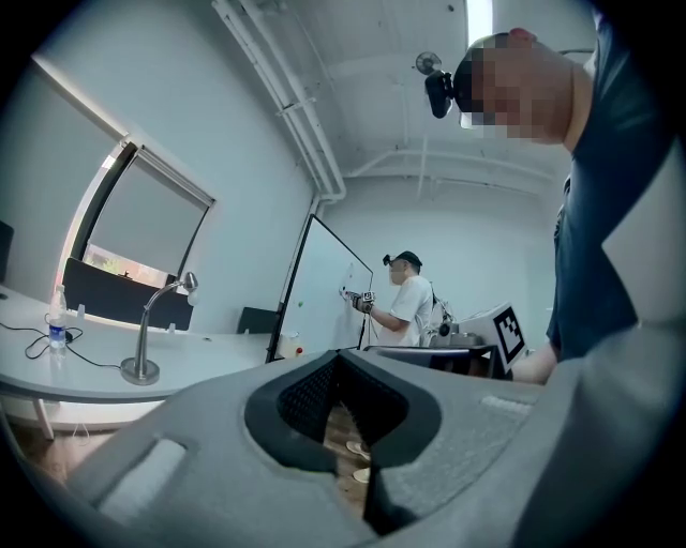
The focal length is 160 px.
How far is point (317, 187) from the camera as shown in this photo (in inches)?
85.39

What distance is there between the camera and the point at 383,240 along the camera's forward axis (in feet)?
6.863

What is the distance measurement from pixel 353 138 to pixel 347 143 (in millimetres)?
124

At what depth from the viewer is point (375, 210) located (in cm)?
225.3

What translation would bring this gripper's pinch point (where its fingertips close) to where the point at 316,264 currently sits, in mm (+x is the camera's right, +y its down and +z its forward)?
(-178, -105, 933)

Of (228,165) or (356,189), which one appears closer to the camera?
(228,165)

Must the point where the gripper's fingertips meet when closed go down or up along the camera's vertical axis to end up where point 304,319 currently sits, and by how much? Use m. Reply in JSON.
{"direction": "down", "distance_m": 0.239}

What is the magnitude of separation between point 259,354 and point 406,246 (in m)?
1.951

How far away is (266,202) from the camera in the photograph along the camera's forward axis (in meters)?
1.450

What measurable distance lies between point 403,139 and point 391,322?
2.453m

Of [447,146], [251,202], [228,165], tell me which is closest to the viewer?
[228,165]

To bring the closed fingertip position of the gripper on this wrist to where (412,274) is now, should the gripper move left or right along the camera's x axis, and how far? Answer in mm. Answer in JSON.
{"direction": "right", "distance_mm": 457}

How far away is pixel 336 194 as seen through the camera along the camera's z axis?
2149mm

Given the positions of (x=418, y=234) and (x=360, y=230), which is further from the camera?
(x=360, y=230)

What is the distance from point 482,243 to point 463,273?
1.804ft

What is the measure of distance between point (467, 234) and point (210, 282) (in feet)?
9.370

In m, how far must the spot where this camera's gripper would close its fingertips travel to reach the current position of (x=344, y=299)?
1.283

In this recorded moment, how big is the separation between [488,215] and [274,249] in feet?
9.562

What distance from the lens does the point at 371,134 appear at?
6.167ft

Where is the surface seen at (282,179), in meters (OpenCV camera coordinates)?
(-0.669, -1.042, 1.590)

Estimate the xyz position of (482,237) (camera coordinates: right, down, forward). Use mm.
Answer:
(1897, -485, 1763)

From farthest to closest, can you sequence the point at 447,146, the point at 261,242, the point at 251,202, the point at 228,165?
the point at 447,146 → the point at 261,242 → the point at 251,202 → the point at 228,165

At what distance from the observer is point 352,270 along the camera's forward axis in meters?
1.476

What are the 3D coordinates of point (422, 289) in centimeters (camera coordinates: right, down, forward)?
(47.6, 10.0, 90.1)

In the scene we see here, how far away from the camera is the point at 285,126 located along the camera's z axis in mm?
1412

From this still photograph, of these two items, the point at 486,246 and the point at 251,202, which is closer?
the point at 251,202

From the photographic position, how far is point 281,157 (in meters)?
1.498
